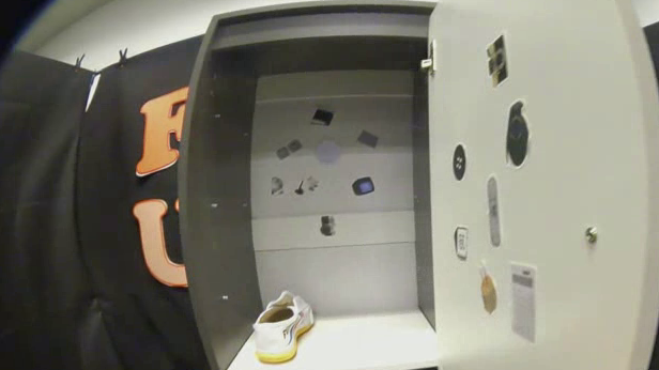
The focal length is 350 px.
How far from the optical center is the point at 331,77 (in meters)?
0.797

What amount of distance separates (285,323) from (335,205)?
1.077 feet

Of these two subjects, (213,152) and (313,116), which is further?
(313,116)

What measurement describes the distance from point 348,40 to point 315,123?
0.875ft

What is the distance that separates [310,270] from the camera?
0.739 metres

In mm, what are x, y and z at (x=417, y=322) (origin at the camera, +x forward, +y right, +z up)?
(607, 159, -301)

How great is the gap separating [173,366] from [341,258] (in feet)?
2.408

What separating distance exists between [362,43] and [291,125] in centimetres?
27.9

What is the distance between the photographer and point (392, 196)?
754 millimetres

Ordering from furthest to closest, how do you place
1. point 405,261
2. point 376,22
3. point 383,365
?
point 405,261 → point 376,22 → point 383,365

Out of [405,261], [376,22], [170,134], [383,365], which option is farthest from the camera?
[170,134]

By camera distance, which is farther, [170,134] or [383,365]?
[170,134]

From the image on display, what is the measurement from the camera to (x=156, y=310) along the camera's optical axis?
92.7 centimetres

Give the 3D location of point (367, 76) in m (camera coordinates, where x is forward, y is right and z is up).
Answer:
(0.796, 0.070, 0.294)

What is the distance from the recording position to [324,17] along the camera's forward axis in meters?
0.533

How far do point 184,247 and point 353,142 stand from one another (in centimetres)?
46.7

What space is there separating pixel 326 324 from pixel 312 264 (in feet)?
0.495

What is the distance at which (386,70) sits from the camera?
2.543 ft

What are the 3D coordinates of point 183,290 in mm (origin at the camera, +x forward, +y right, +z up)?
(916, -444, -305)

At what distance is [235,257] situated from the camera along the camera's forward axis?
24.28 inches

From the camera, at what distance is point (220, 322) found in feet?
1.567

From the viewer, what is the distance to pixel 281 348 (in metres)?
0.478

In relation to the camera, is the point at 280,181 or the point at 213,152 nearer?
the point at 213,152
